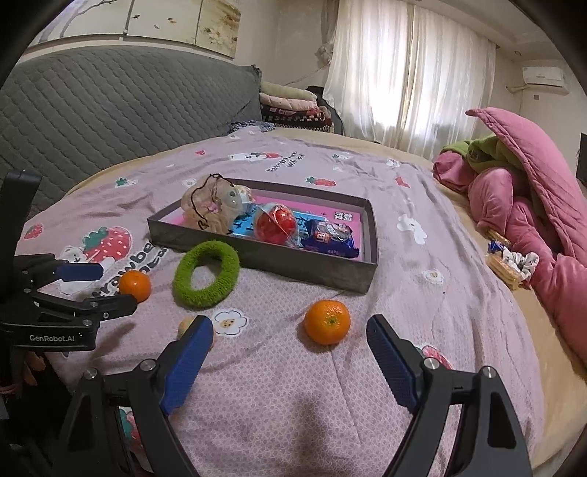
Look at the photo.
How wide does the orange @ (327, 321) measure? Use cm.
3.9 cm

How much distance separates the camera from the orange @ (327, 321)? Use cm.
17.6 cm

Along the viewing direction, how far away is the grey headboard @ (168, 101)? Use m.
0.753 m

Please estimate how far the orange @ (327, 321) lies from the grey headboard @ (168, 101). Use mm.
1144 mm

